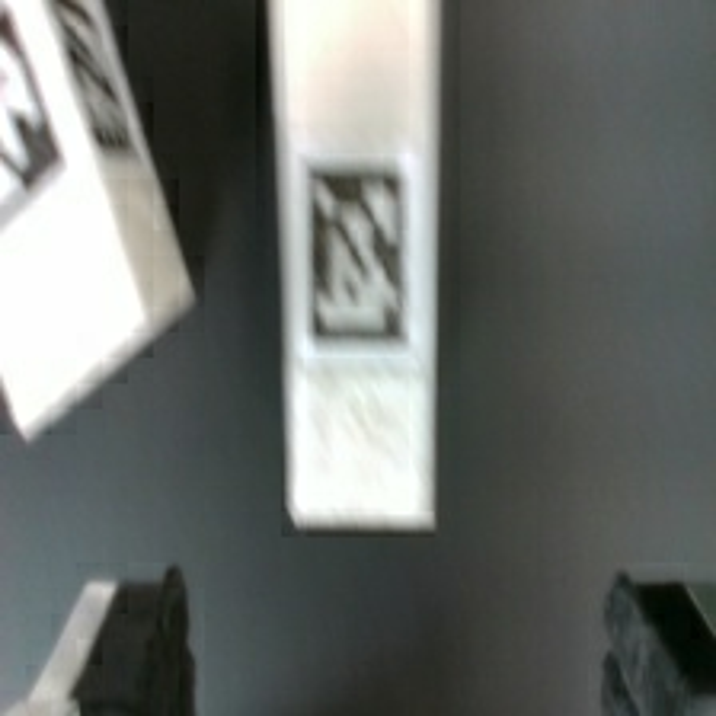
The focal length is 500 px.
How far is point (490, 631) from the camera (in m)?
0.145
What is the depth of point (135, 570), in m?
0.138
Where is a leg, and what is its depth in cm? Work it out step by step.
Position in the image: (359, 273)
Opposite edges: (282, 265), (433, 265)
Apparent span = 433 - 282 = 151 px
Actual span ≈ 3.0 cm
Depth = focal length * actual span / apparent span = 500 * 3.0 / 151 = 9.9 cm
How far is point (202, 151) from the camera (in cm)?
12.7
